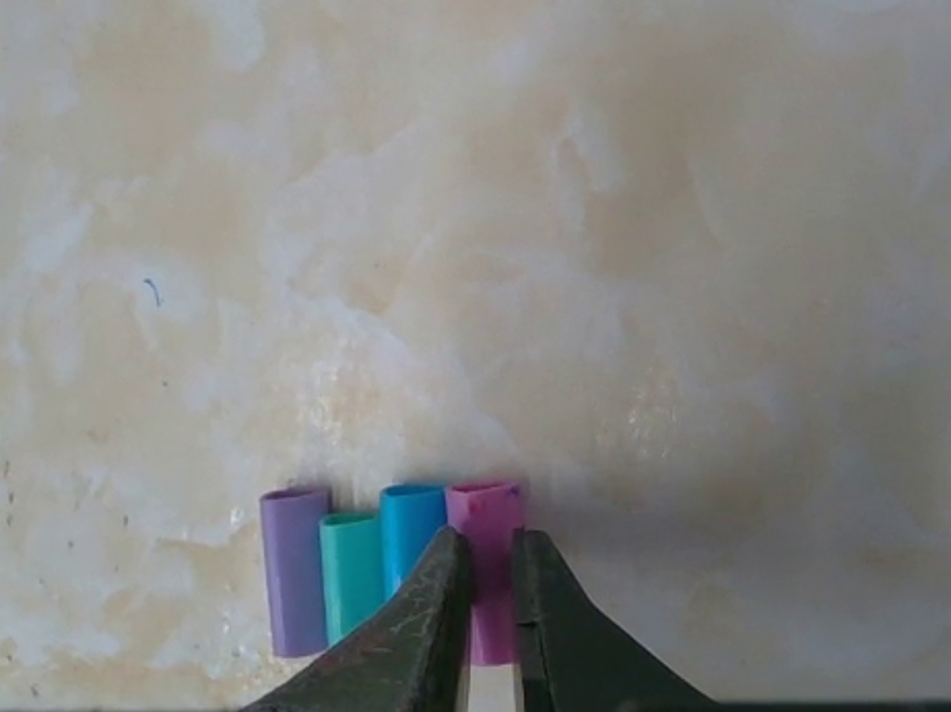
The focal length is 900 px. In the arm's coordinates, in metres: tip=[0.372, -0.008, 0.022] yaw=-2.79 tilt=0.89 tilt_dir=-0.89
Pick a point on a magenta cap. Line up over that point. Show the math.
Magenta cap: at (487, 508)
Spot straight below the gripper: (505, 543)
Gap right in the image ~ -0.003 m
Gap up in the image ~ 0.005 m
Image right, in the arm's axes = (cos(yaw), sin(yaw)) = (cos(-2.79), sin(-2.79)) = (-0.939, -0.344)
Image up, in the arm's axes = (-sin(yaw), cos(yaw)) = (0.344, -0.939)
Move = gap right * image right + gap up * image up = -0.003 * (-0.939, -0.344) + 0.005 * (0.344, -0.939) = (0.005, -0.004) m
Target = tip + move = (0.372, -0.008) + (0.005, -0.004) = (0.377, -0.012) m
Length of the move = sqrt(0.005**2 + (-0.004)**2) = 0.006 m
Already lined up (within 0.02 m)? 0.006 < 0.02, so yes
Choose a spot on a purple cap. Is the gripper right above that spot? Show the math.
Purple cap: at (293, 508)
Spot straight below the gripper: (505, 543)
Gap right in the image ~ -0.042 m
Gap up in the image ~ 0.004 m
Image right, in the arm's axes = (cos(yaw), sin(yaw)) = (cos(-2.79), sin(-2.79)) = (-0.939, -0.344)
Image up, in the arm's axes = (-sin(yaw), cos(yaw)) = (0.344, -0.939)
Move = gap right * image right + gap up * image up = -0.042 * (-0.939, -0.344) + 0.004 * (0.344, -0.939) = (0.041, 0.011) m
Target = tip + move = (0.372, -0.008) + (0.041, 0.011) = (0.413, 0.003) m
Length of the move = sqrt(0.041**2 + 0.011**2) = 0.042 m
Lined up (within 0.02 m)? 0.042 >= 0.02, so no
